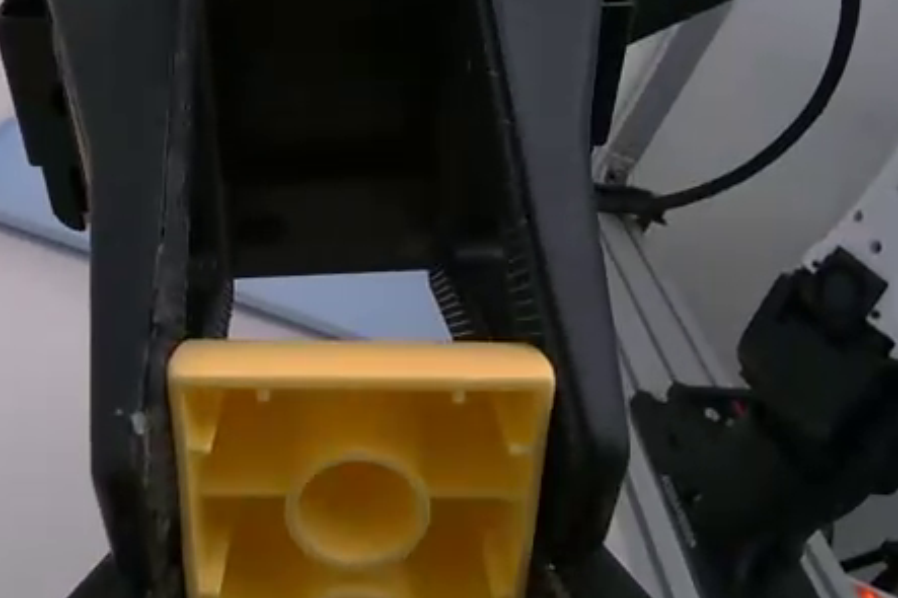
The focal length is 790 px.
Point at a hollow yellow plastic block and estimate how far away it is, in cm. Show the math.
Pixel: (357, 526)
Opposite edges: (183, 521), (536, 521)
Apparent size = 536 - 183 = 353 px
Actual size ≈ 3.0 cm
Distance from the camera = focal length × actual size / apparent size = 790 × 3.0 / 353 = 6.7 cm
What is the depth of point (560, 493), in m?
0.07
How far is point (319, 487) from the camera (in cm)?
7.1
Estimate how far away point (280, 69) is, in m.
0.12
